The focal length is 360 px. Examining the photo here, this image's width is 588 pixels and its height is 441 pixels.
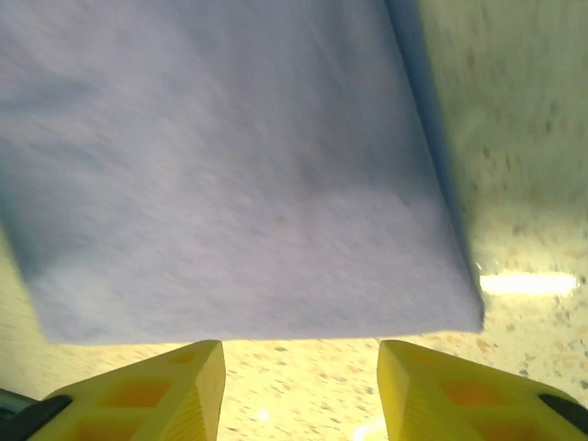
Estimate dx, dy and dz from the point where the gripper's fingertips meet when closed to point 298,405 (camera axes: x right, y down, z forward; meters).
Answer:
(0.000, 0.064, 0.101)

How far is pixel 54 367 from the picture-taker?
0.320m

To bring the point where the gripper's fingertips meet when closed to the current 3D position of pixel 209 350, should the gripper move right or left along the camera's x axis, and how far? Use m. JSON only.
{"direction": "left", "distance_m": 0.021}

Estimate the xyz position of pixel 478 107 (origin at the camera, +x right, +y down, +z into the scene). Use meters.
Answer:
(0.057, -0.037, 0.112)

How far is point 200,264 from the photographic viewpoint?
18.9cm

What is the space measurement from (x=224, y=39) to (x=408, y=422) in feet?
0.470

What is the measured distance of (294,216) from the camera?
5.93 inches

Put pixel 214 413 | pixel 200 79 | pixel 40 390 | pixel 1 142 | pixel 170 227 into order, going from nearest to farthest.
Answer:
pixel 214 413, pixel 200 79, pixel 170 227, pixel 1 142, pixel 40 390

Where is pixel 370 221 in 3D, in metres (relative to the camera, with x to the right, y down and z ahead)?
(0.029, -0.001, 0.137)

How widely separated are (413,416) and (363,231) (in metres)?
0.080

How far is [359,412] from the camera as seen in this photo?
0.176 meters

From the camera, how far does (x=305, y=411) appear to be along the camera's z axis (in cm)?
19.3

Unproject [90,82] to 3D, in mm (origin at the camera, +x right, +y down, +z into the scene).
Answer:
(-106, -73, 184)

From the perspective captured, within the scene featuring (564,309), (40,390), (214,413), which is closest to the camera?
(214,413)

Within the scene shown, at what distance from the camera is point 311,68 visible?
131 millimetres

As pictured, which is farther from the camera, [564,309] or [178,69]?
[178,69]

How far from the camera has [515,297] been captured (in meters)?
0.126

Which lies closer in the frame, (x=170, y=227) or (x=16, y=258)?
(x=170, y=227)

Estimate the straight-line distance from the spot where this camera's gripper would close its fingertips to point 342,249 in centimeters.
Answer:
6.1

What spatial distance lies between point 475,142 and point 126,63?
15.7 centimetres

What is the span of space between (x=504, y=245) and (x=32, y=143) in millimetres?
264

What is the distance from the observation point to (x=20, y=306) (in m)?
0.310

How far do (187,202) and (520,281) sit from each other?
14.6cm

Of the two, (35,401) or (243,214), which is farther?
(35,401)

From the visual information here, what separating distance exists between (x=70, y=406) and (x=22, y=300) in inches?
12.42

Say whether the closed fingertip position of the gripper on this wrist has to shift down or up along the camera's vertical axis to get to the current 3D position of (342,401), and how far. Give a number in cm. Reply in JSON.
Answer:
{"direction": "down", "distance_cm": 5.4}

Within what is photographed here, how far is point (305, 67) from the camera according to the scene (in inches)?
5.20
